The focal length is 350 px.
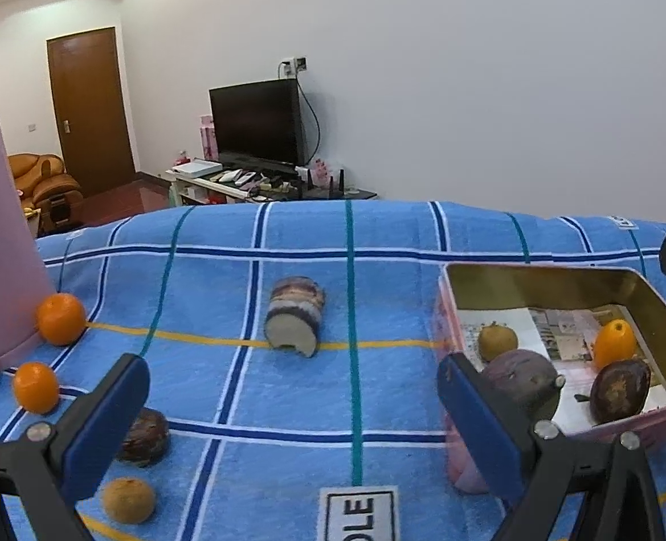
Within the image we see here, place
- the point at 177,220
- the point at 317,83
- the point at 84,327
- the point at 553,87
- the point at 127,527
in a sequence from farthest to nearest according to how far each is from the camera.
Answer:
the point at 317,83, the point at 553,87, the point at 177,220, the point at 84,327, the point at 127,527

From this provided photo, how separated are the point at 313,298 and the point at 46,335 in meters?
0.225

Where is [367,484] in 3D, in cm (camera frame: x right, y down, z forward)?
(2.0, 10.5, 14.8)

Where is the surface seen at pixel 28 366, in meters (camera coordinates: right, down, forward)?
(-0.205, 0.070, 0.163)

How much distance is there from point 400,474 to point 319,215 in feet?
0.706

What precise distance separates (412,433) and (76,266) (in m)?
0.346

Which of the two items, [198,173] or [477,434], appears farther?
[198,173]

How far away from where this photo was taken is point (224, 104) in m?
1.852

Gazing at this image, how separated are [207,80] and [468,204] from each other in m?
1.983

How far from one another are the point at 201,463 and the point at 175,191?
2.514 m

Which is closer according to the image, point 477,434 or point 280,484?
point 477,434

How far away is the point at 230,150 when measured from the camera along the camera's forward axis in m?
1.990

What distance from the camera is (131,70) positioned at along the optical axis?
3038 mm

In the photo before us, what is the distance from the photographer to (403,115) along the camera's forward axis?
132.2 centimetres

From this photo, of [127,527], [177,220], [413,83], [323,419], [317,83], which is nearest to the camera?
[127,527]

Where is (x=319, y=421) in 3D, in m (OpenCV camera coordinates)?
(-0.006, 0.086, 0.185)

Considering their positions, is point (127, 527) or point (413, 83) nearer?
point (127, 527)

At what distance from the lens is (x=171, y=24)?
2.158 metres

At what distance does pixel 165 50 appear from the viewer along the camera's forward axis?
2.366m

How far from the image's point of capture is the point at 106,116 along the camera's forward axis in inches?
128.03

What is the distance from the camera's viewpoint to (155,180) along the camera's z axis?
11.481 ft

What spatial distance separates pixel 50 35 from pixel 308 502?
4.741 meters

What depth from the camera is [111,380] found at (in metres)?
0.080
